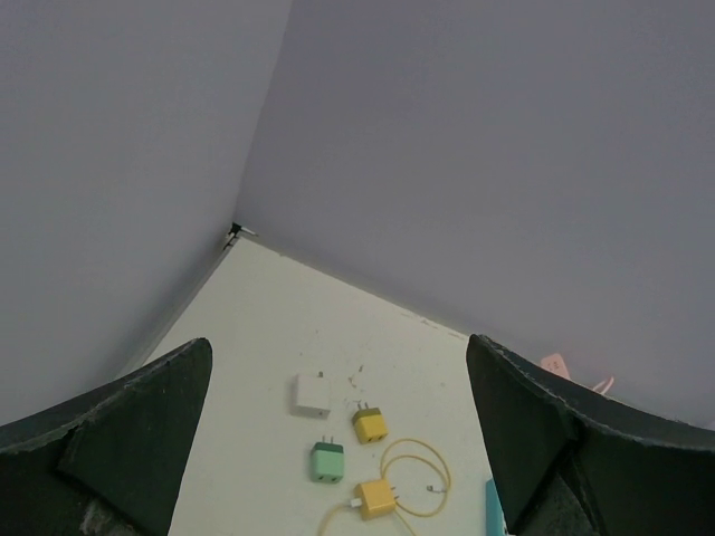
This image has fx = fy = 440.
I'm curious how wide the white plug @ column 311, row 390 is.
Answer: About 5.5 cm.
